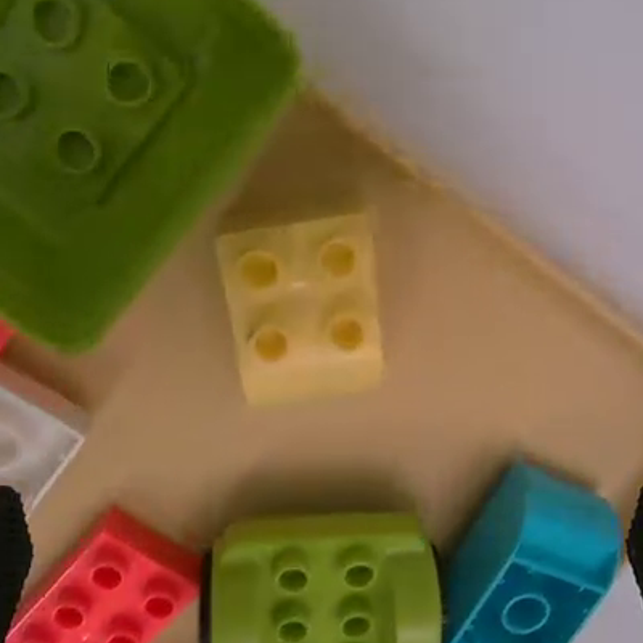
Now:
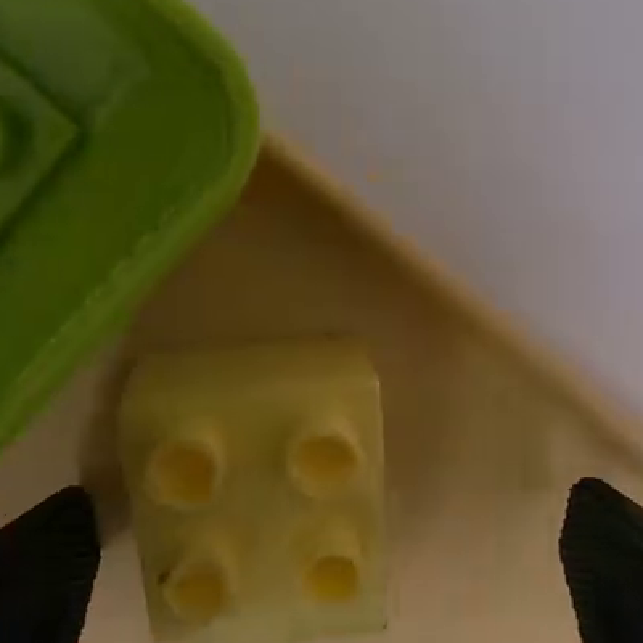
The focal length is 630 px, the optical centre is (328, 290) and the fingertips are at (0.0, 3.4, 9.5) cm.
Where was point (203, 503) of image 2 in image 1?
[270, 289]
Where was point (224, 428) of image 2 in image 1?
[281, 245]
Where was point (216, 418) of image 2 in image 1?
[277, 244]
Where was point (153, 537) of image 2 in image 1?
[242, 312]
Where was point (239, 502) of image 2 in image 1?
[292, 294]
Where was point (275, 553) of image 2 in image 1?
[315, 325]
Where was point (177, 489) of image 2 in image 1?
[255, 280]
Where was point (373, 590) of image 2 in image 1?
[375, 345]
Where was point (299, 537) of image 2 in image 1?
[326, 308]
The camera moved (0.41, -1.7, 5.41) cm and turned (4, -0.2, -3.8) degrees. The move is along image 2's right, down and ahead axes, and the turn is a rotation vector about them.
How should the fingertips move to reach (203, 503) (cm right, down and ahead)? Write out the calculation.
In image 1: (270, 289)
Lens distortion: small
Corrected for the turn = (270, 289) rotated by (-4, 0.2, 3.8) degrees = (271, 329)
Disparity in y = 329 - 503 = -174 px
Pixels from centre = 329 - 290 = 39 px
Depth = (focal length * move down - pixels from centre * move ahead) / disparity = (630 * (-1.7) - 39 * 5.41) / (-174) = (-1071 - 210.99) / (-174) = -1281.99 / (-174) = 7.4 cm
Right of the camera = (x - centre x) * depth / focal length = (203 - 328) * 7.4 / 630 = -1.5 cm
Down from the camera = (y - centre y) * depth / focal length = (503 - 290) * 7.4 / 630 = 2.5 cm
Offset = (right, down, depth) - fingertips = (-1.5, 2.5, 7.4) - (0.0, 3.4, 9.5) = (-1.5, -0.9, -2.1) cm
Between the fingers? maybe
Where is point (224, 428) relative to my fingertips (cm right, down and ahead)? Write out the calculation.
In image 1: (281, 245)
Lens distortion: small
Corrected for the turn = (281, 245) rotated by (-4, 0.2, 3.8) degrees = (285, 286)
Disparity in y = 286 - 428 = -142 px
Pixels from centre = 286 - 290 = -4 px
Depth = (focal length * move down - pixels from centre * move ahead) / disparity = (630 * (-1.7) - (-4) * 5.41) / (-142) = (-1071 - (-21.64)) / (-142) = -1049.36 / (-142) = 7.4 cm
Right of the camera = (x - centre x) * depth / focal length = (224 - 328) * 7.4 / 630 = -1.2 cm
Down from the camera = (y - centre y) * depth / focal length = (428 - 290) * 7.4 / 630 = 1.6 cm
Offset = (right, down, depth) - fingertips = (-1.2, 1.6, 7.4) - (0.0, 3.4, 9.5) = (-1.2, -1.8, -2.1) cm
Between the fingers? no
